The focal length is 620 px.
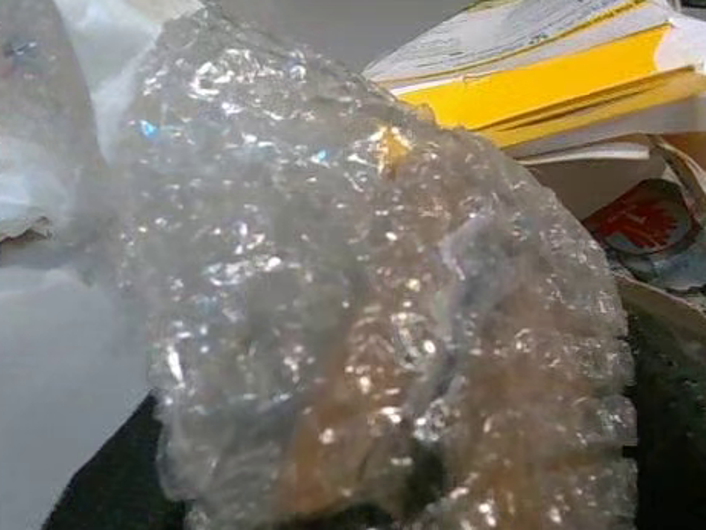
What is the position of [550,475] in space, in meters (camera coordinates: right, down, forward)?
(0.019, 0.020, 0.058)

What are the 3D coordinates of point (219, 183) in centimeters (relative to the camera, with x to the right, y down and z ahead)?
(-1.4, -0.9, 6.7)

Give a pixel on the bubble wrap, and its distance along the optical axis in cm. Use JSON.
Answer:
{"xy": [380, 354], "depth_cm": 5.8}

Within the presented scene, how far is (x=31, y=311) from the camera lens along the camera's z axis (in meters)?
0.17

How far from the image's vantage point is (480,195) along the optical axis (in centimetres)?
7.0

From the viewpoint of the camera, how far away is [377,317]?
60 mm

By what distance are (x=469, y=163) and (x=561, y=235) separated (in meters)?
0.01

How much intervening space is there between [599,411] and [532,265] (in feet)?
0.06

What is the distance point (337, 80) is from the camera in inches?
2.74

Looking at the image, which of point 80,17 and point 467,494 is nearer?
point 467,494

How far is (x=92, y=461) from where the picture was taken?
0.228ft

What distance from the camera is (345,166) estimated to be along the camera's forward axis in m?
0.07

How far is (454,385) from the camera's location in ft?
0.19

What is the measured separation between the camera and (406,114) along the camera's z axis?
0.07m
